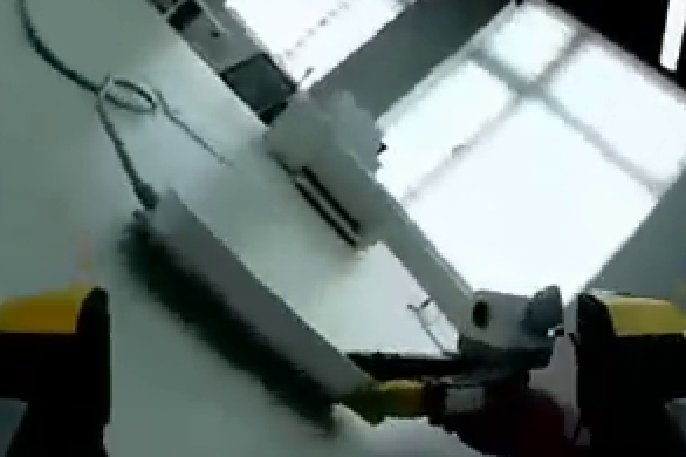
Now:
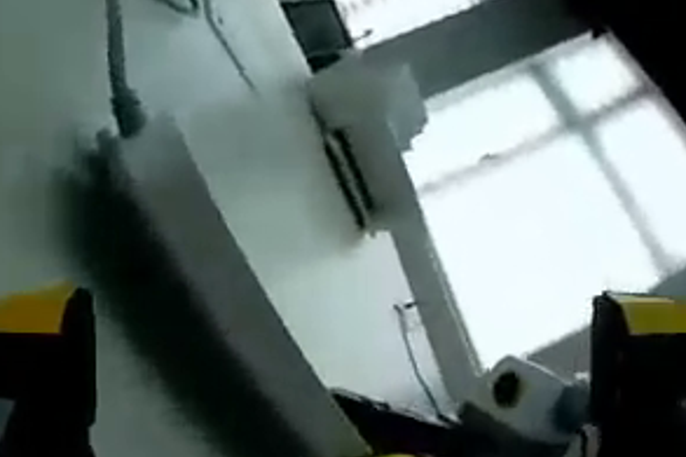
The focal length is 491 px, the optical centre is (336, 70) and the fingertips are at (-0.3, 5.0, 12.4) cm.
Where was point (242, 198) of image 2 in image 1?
[242, 240]
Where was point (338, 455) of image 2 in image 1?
[353, 390]
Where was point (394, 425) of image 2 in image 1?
[400, 364]
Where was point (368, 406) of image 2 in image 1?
[379, 357]
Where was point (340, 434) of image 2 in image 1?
[353, 378]
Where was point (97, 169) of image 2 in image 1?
[139, 235]
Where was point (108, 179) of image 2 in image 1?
[148, 239]
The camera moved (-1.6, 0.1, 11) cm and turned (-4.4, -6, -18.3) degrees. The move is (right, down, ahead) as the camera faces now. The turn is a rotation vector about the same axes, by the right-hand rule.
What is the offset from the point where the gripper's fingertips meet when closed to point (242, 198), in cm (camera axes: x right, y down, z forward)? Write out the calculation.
Same point in image 1: (242, 240)
Lens distortion: too large to triangulate
Depth by eye ≈ 36.1 cm
Right of the camera ≈ -7.2 cm
Down from the camera ≈ 9.8 cm
Offset = (right, down, depth) − fingertips = (-7.2, 9.8, 36.1) − (-0.3, 5.0, 12.4) = (-6.9, 4.8, 23.7) cm
Would the fingertips close on that exact spot? no
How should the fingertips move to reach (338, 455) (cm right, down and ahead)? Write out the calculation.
Same point in image 1: (353, 390)
Lens distortion: too large to triangulate
Depth by eye ≈ 19.0 cm
Right of the camera ≈ 0.1 cm
Down from the camera ≈ 19.3 cm
Offset = (right, down, depth) − fingertips = (0.1, 19.3, 19.0) − (-0.3, 5.0, 12.4) = (0.4, 14.3, 6.6) cm
Would the fingertips close on that exact spot? no
